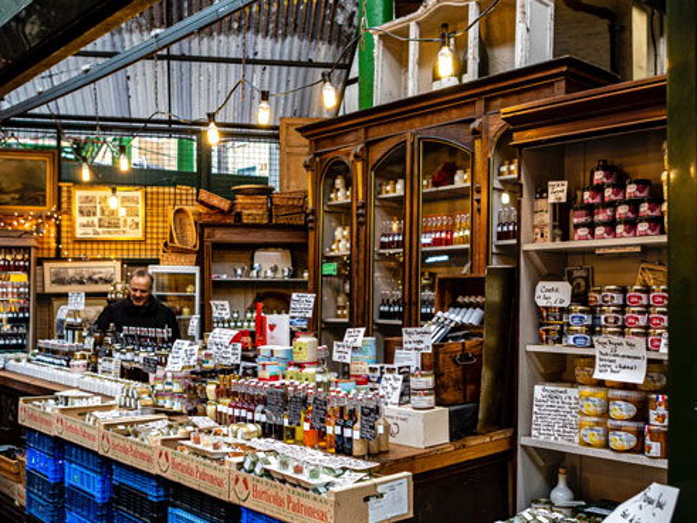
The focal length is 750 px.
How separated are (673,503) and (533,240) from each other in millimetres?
1581

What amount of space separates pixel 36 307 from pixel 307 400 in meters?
6.96

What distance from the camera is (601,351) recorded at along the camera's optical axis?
298cm

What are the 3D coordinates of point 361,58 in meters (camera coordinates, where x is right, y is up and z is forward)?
(0.12, 1.79, 6.64)

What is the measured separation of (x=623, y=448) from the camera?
2921mm

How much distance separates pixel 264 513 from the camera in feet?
8.97

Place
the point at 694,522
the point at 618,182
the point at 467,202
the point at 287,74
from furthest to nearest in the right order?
the point at 287,74 > the point at 467,202 > the point at 618,182 > the point at 694,522

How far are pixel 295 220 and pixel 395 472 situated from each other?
201 inches

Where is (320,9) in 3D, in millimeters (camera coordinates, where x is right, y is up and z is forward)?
(-313, 2814, 8411)

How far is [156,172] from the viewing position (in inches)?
382

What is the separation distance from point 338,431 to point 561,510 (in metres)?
1.04

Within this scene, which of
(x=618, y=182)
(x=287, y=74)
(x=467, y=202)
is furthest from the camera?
(x=287, y=74)

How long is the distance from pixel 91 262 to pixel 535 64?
6.63m

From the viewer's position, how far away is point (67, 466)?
4257 mm

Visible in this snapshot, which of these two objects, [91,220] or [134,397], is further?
[91,220]

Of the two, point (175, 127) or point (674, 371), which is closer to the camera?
point (674, 371)

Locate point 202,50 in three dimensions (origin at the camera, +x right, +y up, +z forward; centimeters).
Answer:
(-168, 243, 875)

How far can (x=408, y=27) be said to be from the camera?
5594mm

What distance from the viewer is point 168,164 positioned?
1276 cm

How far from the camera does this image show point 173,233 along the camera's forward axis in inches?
318

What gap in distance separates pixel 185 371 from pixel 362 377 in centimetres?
114

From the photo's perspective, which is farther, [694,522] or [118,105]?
[118,105]

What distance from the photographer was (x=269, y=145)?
10.3m
